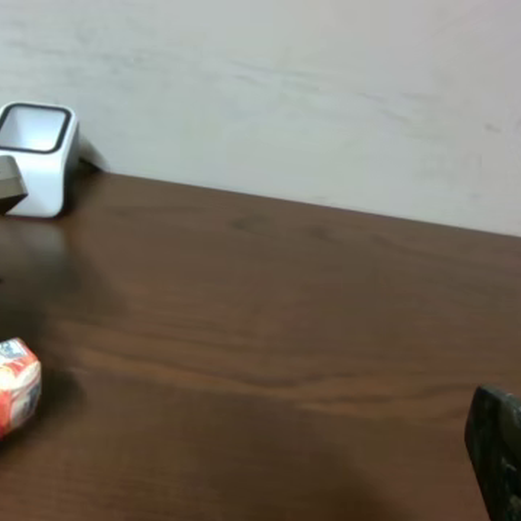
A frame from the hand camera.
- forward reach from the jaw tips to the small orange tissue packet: 0.120 m
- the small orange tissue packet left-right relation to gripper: Left
